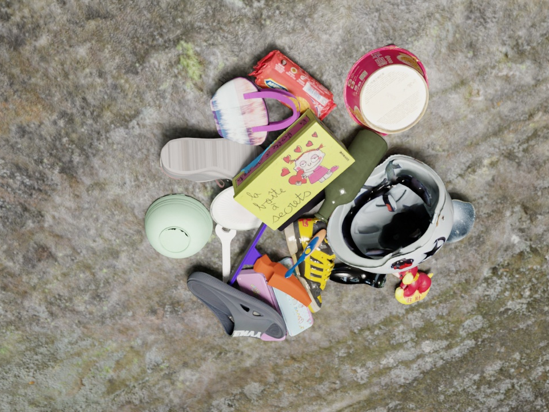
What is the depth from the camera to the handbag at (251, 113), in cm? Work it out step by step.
Edges: (211, 111), (299, 111)
Actual span across the line of sight ~ 16.9 cm
Span in pixels = 299 - 211 = 88 px
Focal length ~ 520 px
Distance = focal length * actual span / span in pixels = 520 * 16.9 / 88 = 99.9 cm
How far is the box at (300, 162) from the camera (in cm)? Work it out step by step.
Edges: (249, 211), (333, 134)
Actual span across the line of sight ~ 22.4 cm
Span in pixels = sqrt((333 - 249)**2 + (211 - 134)**2) = 114 px
Distance = focal length * actual span / span in pixels = 520 * 22.4 / 114 = 102.2 cm
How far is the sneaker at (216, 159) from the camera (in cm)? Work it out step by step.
Edges: (160, 151), (260, 151)
Actual span across the line of sight ~ 20.9 cm
Span in pixels = 260 - 160 = 100 px
Distance = focal length * actual span / span in pixels = 520 * 20.9 / 100 = 108.7 cm
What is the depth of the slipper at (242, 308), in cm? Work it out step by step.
Edges: (186, 283), (286, 333)
Actual span across the line of sight ~ 25.7 cm
Span in pixels = sqrt((286 - 186)**2 + (333 - 283)**2) = 112 px
Distance = focal length * actual span / span in pixels = 520 * 25.7 / 112 = 119.3 cm
